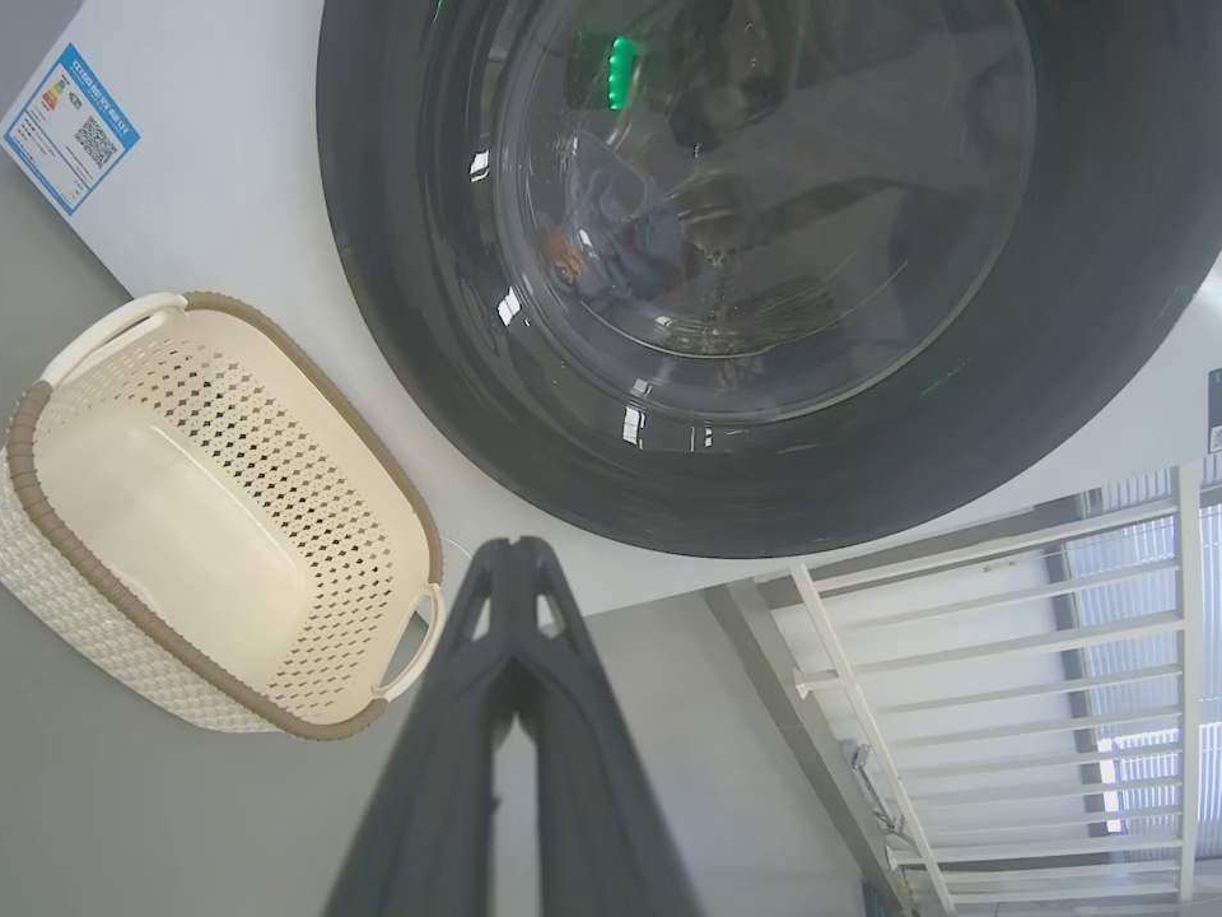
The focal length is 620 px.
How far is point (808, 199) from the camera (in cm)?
36.0
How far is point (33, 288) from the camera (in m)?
0.44
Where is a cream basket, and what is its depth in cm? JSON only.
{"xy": [205, 526], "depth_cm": 49.7}
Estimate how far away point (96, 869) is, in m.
0.35
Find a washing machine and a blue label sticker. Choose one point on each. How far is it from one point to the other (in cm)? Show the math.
Washing machine: pixel (765, 282), depth ≈ 39.4 cm
Blue label sticker: pixel (69, 135), depth ≈ 41.2 cm
Difference across the image ≈ 47.8 cm
Depth difference = 41.2 - 39.4 = 1.8 cm
Straight-line distance = sqrt(difference across the image^2 + depth difference^2) = sqrt(47.8^2 + 1.8^2) = 47.8 cm
